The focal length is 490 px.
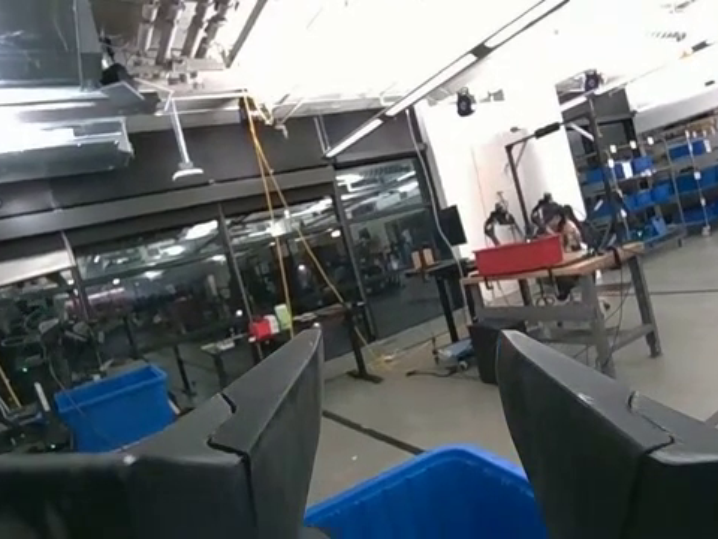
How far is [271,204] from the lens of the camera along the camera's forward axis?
5415 millimetres

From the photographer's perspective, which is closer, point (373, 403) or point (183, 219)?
point (373, 403)

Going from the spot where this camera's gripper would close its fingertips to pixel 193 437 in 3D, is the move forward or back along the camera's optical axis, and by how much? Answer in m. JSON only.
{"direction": "back", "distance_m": 0.046}

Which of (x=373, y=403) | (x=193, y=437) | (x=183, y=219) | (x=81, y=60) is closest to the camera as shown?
(x=193, y=437)

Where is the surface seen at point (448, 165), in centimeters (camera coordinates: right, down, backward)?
(101.6, -118.5, -553.6)

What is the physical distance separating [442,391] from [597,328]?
1405 millimetres

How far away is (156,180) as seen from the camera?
5091 mm

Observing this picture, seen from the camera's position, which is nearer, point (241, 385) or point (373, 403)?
point (241, 385)

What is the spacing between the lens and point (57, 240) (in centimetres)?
471.4

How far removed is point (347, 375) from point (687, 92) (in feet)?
16.116

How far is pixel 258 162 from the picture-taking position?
544.5 centimetres

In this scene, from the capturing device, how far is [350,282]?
5.559 meters

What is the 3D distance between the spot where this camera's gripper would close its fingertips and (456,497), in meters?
0.583

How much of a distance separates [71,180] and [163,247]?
3.509 feet

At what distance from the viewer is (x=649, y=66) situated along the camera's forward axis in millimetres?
5359

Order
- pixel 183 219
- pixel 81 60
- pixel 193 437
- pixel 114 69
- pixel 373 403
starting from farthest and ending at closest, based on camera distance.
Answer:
pixel 183 219 > pixel 373 403 > pixel 114 69 > pixel 81 60 > pixel 193 437

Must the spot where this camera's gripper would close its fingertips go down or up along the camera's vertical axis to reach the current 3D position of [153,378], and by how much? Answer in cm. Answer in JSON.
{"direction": "down", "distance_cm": 40.5}

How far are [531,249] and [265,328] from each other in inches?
98.32

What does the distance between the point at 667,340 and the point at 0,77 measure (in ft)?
15.756

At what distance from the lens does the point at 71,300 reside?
185.14 inches

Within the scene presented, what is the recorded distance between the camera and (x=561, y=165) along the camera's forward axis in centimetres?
456.9

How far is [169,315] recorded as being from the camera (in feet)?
16.255

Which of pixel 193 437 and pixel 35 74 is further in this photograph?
pixel 35 74

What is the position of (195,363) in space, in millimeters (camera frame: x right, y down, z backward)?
(-1634, 933, -4947)

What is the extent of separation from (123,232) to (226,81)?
1875mm

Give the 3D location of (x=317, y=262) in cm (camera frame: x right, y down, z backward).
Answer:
(-45.1, -7.6, -544.5)

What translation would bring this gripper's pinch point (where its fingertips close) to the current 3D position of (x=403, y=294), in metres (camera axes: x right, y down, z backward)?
(0.504, 0.269, -5.611)
